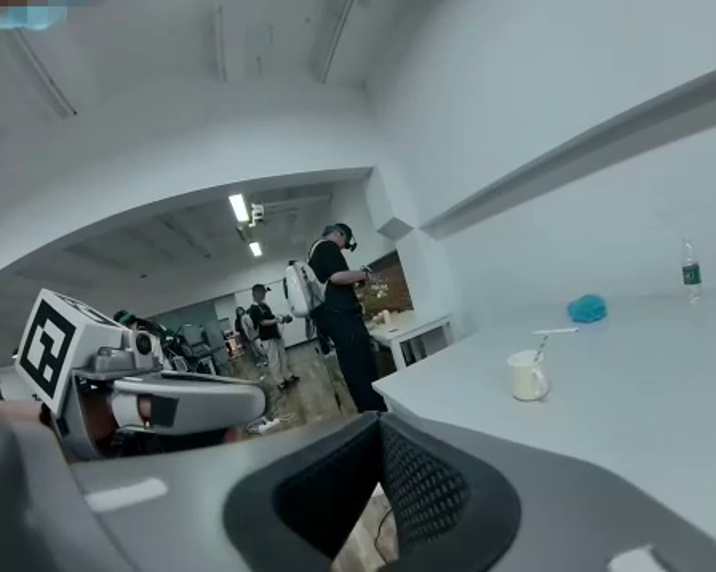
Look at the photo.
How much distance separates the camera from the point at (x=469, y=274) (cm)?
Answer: Estimated at 174.1 centimetres.
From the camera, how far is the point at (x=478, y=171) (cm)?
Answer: Roughly 125.2 centimetres from the viewpoint.
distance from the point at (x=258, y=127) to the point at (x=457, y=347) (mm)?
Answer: They're about 2143 millimetres apart.
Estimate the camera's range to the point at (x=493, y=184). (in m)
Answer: 1.207 metres or so.
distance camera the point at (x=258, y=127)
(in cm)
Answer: About 173.6 centimetres from the camera.
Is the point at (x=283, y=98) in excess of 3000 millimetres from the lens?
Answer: no
